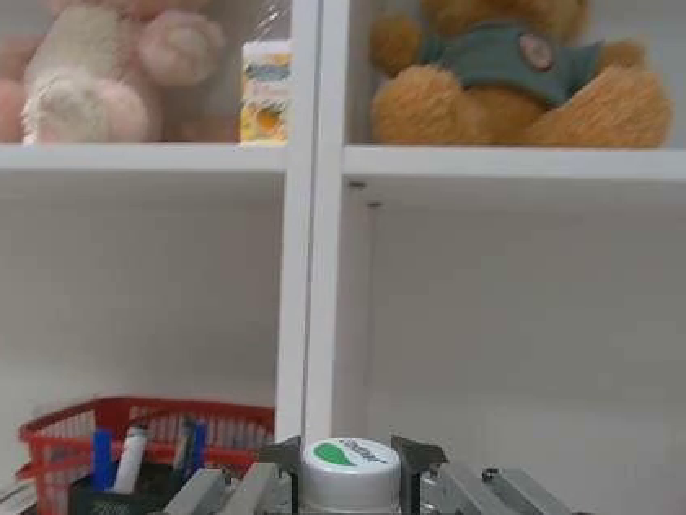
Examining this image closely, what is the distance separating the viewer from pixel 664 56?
2.065ft

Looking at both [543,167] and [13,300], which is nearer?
[543,167]

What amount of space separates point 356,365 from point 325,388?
14.0 cm

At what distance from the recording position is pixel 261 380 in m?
0.674

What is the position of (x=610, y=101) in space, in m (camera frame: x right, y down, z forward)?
(0.178, -0.103, 0.440)

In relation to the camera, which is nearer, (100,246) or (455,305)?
(455,305)

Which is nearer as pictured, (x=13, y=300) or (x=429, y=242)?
(x=429, y=242)

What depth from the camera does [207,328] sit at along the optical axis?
0.683 meters

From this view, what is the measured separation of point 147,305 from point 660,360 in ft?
1.741

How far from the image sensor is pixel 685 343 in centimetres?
61.9

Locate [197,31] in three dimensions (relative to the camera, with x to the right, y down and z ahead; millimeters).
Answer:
(-123, -191, 553)

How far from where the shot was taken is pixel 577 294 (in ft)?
2.079

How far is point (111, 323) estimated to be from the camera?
0.698 m

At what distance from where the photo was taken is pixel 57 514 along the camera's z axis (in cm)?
52.1

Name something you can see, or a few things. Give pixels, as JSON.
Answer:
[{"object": "small green-topped jar", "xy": [349, 473]}]

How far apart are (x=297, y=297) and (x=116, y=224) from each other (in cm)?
35.4

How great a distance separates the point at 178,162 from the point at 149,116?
0.173 meters

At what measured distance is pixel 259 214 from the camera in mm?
678
